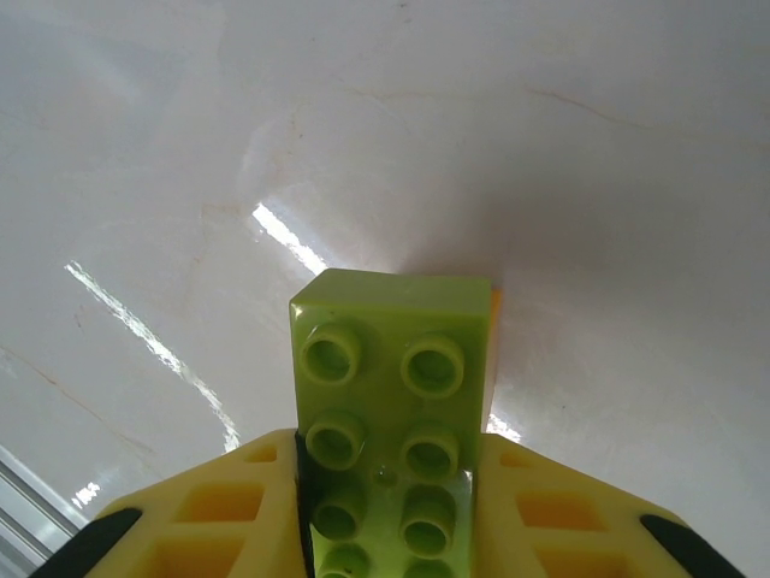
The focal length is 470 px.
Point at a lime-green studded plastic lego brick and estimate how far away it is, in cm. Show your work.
Pixel: (389, 346)
Endpoints: (299, 421), (479, 431)
Apparent size = √((479 - 299)² + (431 - 421)²) = 180 px
Physical size ≈ 3.1 cm
Distance from the camera = focal length · physical size / apparent size = 470 · 3.1 / 180 = 8.1 cm
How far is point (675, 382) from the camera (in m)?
0.12
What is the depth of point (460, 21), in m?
0.11
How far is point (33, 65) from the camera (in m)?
0.14
